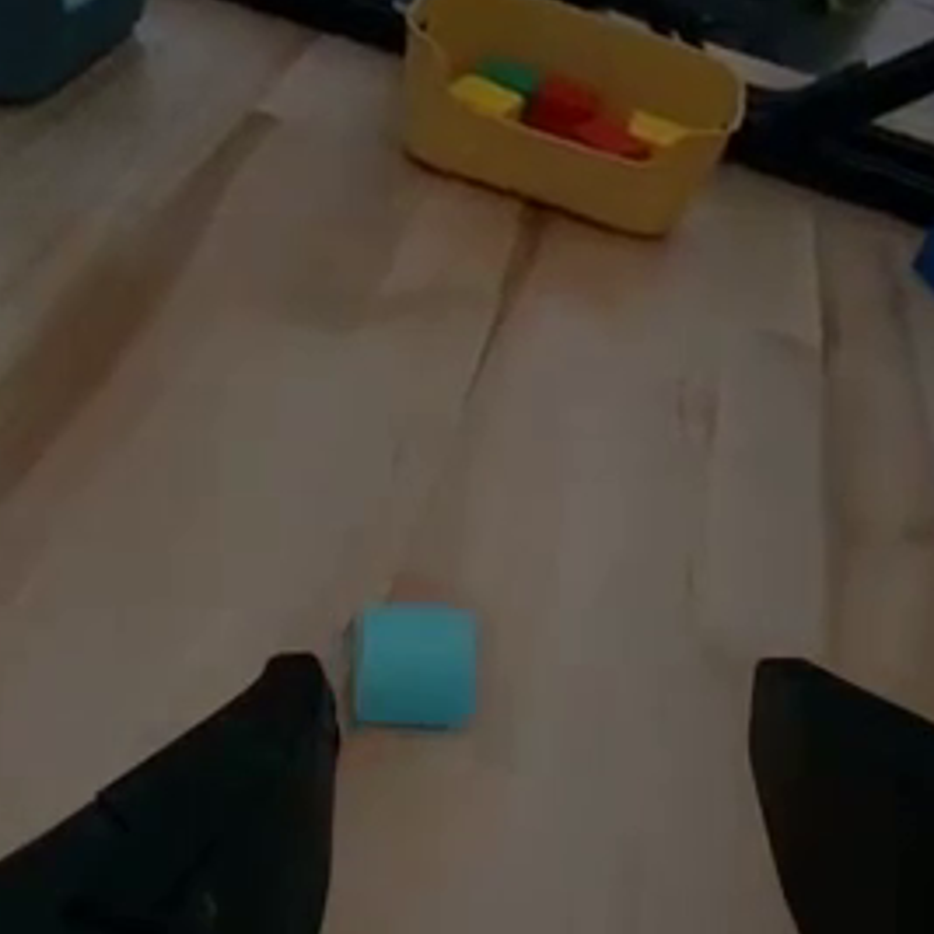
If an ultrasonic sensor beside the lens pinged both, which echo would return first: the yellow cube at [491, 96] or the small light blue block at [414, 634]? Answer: the small light blue block
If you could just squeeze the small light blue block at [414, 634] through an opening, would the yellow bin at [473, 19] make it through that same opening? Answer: no
